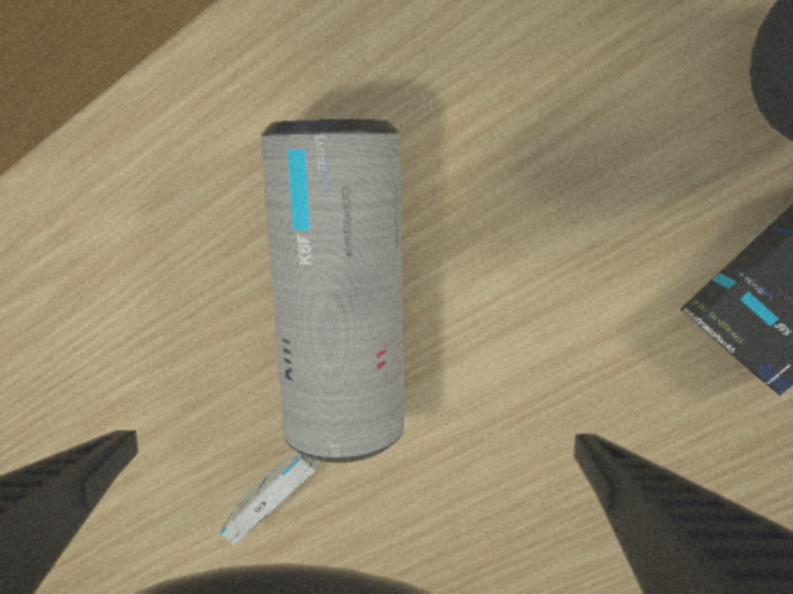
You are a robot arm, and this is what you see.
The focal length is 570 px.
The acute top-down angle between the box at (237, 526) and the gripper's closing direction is 47°.
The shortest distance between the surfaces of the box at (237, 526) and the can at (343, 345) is 1.2 centimetres.
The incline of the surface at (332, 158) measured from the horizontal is 13°.
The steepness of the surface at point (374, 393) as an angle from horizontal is 41°.
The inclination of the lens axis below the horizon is 74°.
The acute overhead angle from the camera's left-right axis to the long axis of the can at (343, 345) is 89°.
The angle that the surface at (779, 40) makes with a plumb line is 14°.
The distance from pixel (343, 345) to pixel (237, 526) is 12.2 centimetres.
